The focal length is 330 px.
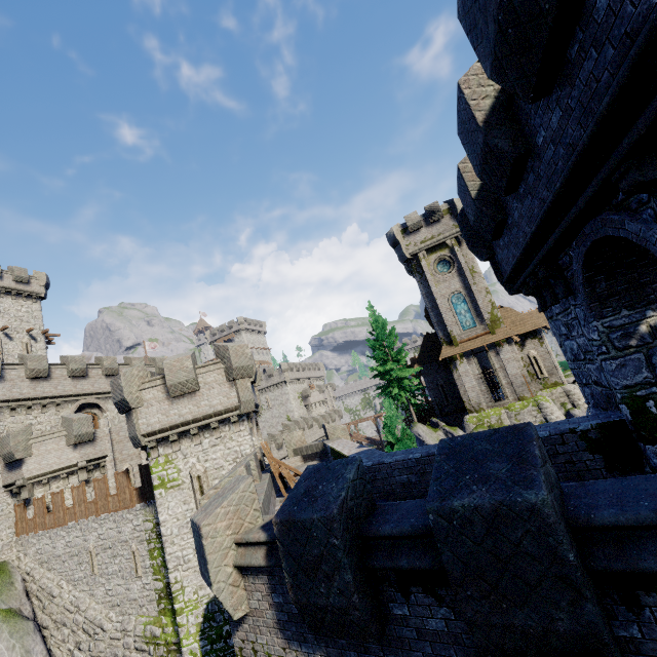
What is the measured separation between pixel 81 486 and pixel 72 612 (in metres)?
6.94

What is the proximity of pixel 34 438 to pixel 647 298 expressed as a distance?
1268 inches

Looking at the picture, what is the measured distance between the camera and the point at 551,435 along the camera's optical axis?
7.11m

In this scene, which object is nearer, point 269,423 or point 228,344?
point 228,344

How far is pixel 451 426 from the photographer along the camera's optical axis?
1310 inches

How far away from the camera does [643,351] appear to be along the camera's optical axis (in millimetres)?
6055

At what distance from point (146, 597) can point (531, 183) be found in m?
24.9

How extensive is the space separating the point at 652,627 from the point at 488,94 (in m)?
7.24

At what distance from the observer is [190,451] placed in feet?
53.8

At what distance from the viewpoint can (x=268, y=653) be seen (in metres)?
6.17

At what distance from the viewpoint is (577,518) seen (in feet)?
11.9

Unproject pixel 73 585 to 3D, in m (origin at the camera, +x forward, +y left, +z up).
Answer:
(19.88, 15.43, -15.56)

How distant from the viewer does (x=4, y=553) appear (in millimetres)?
21516

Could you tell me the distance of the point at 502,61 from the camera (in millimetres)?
3984

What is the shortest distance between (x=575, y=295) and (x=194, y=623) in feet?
63.5

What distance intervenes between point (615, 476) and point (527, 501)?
4.84 m

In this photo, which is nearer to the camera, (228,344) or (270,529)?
(270,529)

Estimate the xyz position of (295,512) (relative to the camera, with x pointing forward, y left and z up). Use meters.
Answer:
(5.41, 0.55, -3.04)

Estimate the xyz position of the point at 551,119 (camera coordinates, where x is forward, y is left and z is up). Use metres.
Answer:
(4.33, -2.94, 2.75)

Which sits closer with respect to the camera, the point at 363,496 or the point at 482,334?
the point at 363,496

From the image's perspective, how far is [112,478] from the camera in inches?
975

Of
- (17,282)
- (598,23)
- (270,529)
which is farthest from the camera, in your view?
(17,282)

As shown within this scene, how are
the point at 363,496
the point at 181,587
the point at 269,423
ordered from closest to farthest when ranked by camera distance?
1. the point at 363,496
2. the point at 181,587
3. the point at 269,423
